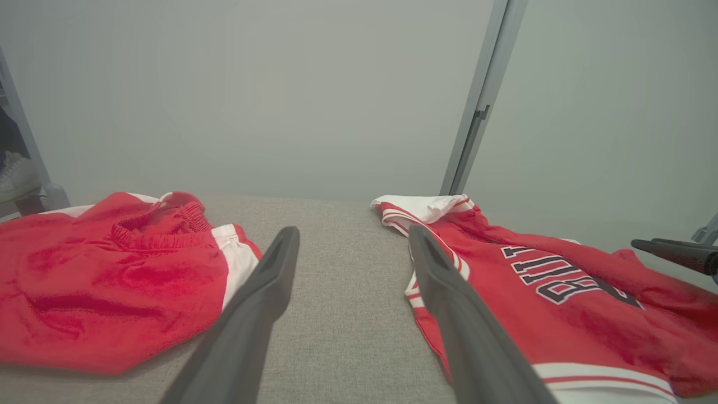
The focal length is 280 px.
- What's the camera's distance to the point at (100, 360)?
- The z-distance from the camera to the point at (100, 360) is 6.1 in.
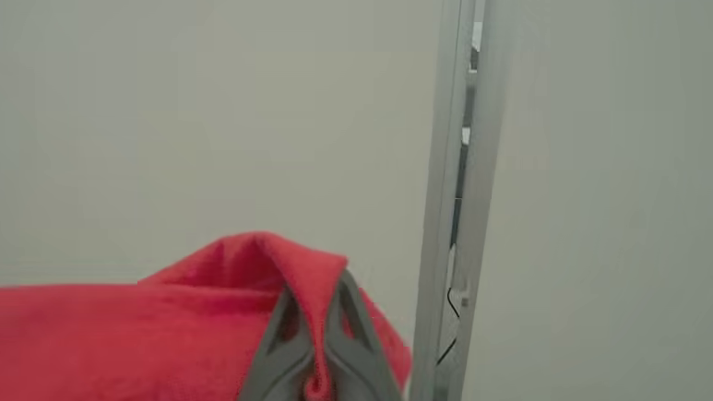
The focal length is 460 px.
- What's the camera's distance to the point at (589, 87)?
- The z-distance from the camera to the point at (589, 87) is 16.6 in.
